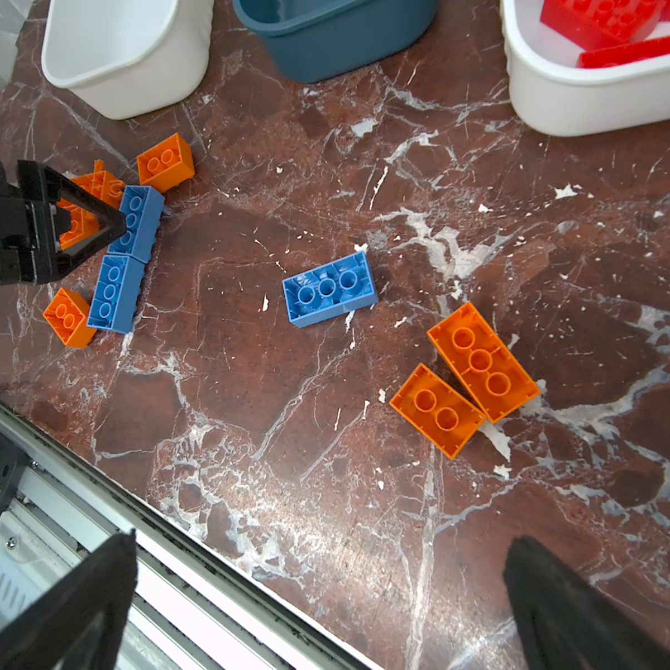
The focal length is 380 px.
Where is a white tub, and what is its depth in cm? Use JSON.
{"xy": [130, 36], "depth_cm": 43.3}
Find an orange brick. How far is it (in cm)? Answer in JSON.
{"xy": [427, 403], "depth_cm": 23.6}
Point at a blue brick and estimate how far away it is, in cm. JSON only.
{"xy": [331, 289], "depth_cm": 28.3}
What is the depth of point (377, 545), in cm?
24.7
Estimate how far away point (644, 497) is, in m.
0.21
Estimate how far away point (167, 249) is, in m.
0.36
